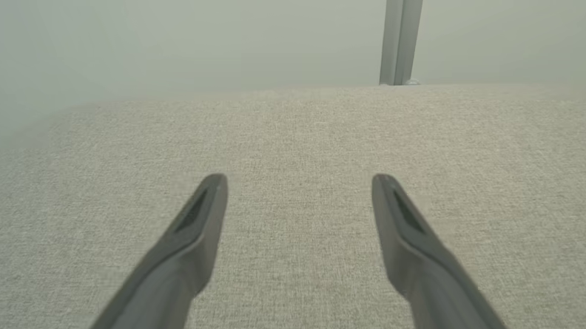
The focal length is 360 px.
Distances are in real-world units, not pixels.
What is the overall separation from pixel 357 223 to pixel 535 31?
2.366 feet

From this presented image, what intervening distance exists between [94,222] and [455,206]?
0.842 feet

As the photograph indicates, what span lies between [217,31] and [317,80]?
0.740 feet

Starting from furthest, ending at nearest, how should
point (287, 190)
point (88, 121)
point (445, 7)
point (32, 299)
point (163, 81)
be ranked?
point (163, 81) → point (445, 7) → point (88, 121) → point (287, 190) → point (32, 299)

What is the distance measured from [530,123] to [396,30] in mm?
442

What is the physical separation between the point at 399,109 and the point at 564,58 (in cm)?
60.6

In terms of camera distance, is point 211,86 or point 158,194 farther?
point 211,86

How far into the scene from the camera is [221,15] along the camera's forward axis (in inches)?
27.40

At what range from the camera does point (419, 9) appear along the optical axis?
698mm

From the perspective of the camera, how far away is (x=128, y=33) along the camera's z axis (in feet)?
2.34

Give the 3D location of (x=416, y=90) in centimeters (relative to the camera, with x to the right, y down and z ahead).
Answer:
(15.3, -9.2, 44.4)

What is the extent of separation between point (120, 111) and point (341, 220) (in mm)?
318

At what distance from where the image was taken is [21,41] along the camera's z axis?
0.72m

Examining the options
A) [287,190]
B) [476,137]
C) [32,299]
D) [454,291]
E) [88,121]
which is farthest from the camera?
[88,121]

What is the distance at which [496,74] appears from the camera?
77.0 centimetres

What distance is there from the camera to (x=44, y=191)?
0.29 m

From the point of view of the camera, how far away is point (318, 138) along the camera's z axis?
1.098 ft

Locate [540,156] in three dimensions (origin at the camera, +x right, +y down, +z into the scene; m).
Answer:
(0.204, -0.007, 0.294)

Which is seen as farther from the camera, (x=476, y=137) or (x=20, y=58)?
(x=20, y=58)

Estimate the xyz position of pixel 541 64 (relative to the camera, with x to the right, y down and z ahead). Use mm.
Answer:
(530, -213, 756)

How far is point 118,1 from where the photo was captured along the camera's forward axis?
680mm

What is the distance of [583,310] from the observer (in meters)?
0.19

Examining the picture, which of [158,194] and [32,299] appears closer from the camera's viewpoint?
[32,299]
